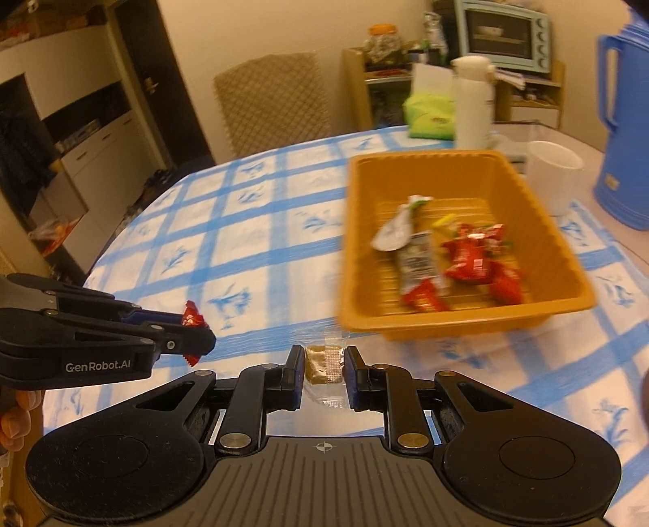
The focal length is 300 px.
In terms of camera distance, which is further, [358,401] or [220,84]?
[220,84]

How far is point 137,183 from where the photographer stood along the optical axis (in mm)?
2387

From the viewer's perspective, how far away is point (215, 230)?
44.8 cm

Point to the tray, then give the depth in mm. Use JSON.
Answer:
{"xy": [467, 320], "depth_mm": 190}

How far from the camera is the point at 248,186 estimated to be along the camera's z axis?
52.9 centimetres

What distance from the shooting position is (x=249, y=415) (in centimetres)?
6.6

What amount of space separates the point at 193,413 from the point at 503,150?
0.56 m

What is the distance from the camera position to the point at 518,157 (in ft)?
1.30

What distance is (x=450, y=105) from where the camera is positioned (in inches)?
18.92

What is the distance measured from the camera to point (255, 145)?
1.16 metres

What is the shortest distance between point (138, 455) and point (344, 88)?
4.806 ft

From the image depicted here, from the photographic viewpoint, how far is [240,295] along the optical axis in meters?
0.34

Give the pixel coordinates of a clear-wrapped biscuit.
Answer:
(323,364)

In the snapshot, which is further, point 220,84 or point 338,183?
point 220,84

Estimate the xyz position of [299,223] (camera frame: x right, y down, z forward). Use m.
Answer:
(-0.033, -0.080, 0.415)

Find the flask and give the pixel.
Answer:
[625, 134]

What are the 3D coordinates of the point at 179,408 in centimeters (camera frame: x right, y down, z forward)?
(-3.7, 3.2, 6.6)

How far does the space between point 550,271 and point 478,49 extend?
1108 mm

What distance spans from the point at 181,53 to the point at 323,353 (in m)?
1.52

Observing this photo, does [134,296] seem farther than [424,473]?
Yes
